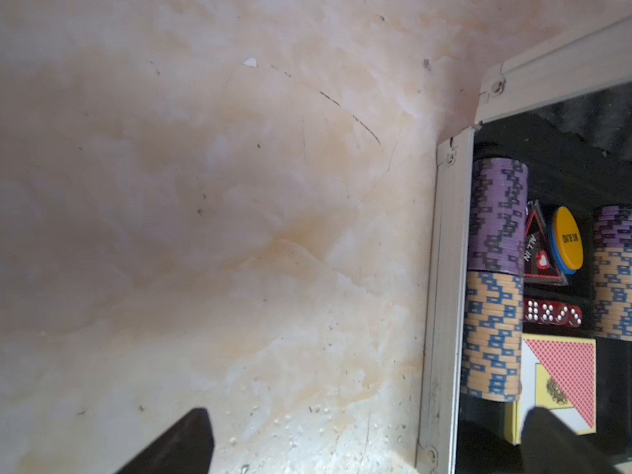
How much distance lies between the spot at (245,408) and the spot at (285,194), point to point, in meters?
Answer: Approx. 0.107 meters
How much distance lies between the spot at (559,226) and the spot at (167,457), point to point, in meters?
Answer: Approx. 0.279 meters
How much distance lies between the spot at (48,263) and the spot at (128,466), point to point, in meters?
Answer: Approx. 0.111 meters
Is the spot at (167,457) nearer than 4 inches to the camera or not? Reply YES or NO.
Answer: YES
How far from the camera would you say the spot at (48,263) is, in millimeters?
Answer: Approx. 155 millimeters
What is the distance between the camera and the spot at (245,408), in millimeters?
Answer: Approx. 170 millimeters
